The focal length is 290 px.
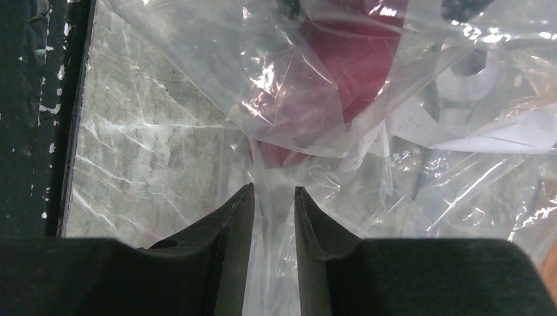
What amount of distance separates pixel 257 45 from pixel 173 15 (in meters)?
0.047

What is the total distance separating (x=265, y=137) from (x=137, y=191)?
3.28 inches

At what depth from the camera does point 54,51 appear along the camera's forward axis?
0.485 feet

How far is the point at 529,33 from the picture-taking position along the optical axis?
17.7cm

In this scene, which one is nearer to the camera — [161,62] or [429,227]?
[161,62]

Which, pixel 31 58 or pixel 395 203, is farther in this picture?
pixel 395 203

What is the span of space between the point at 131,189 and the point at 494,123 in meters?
0.232

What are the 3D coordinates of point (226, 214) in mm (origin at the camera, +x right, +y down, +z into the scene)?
(-20, 20, 101)

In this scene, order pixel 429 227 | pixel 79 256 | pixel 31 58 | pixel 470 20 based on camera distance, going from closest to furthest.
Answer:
1. pixel 79 256
2. pixel 31 58
3. pixel 470 20
4. pixel 429 227

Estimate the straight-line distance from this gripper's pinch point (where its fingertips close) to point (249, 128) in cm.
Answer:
4.2

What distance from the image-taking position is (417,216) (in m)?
0.194

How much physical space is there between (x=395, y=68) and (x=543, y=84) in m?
0.106

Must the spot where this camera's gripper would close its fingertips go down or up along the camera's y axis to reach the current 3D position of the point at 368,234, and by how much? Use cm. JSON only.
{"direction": "down", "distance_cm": 3.4}

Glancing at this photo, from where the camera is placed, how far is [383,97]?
0.555 feet

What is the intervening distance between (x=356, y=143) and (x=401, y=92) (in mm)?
41

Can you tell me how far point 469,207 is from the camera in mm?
198

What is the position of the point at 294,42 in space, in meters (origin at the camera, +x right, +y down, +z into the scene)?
(0.006, -0.063, 0.157)

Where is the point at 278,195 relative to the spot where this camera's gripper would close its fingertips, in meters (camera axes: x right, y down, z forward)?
(0.003, 0.006, 0.028)

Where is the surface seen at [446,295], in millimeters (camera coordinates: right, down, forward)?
(17, 15, 30)

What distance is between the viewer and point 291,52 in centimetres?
15.8

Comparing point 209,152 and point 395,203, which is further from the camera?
point 395,203

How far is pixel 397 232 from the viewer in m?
0.194

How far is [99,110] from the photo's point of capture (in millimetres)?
157

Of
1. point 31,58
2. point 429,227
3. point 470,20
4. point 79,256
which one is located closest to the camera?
point 79,256

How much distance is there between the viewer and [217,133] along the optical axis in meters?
0.168

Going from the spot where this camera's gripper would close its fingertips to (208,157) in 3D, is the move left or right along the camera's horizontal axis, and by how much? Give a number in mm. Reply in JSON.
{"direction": "left", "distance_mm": 39}

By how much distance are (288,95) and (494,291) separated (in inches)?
5.61
